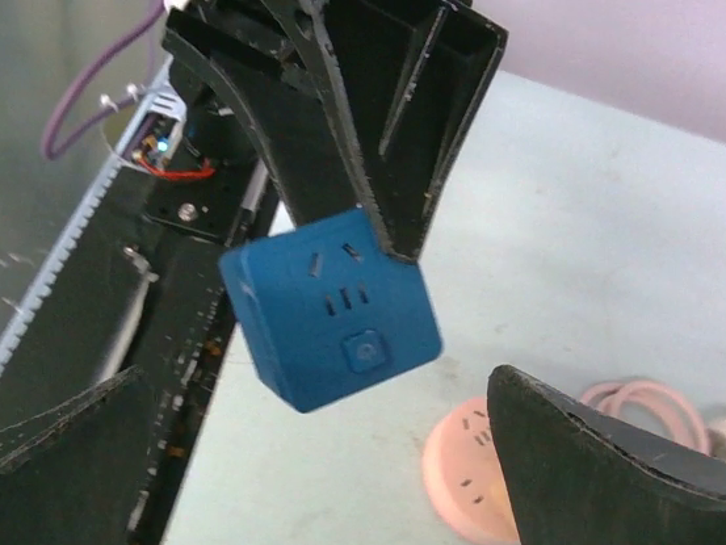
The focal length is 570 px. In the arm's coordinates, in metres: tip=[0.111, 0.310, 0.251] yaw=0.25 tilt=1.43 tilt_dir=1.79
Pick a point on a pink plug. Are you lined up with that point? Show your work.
Pink plug: at (464, 477)
Spot straight below the gripper: (245, 534)
Error right in the picture ≈ 0.139 m
Error up in the picture ≈ 0.034 m
Picture right, in the arm's axes = (cos(yaw), sin(yaw)) = (cos(0.25), sin(0.25)) = (0.969, 0.247)
Picture up, in the arm's axes = (-sin(yaw), cos(yaw)) = (-0.247, 0.969)
Move = error right × picture right + error up × picture up = 0.139 × (0.969, 0.247) + 0.034 × (-0.247, 0.969) = (0.126, 0.067) m
Target = tip + move = (0.111, 0.310) + (0.126, 0.067) = (0.237, 0.377) m
Length of the move = √(0.126² + 0.067²) = 0.143 m
Lined up (within 0.02 m)? 0.143 ≥ 0.02, so no
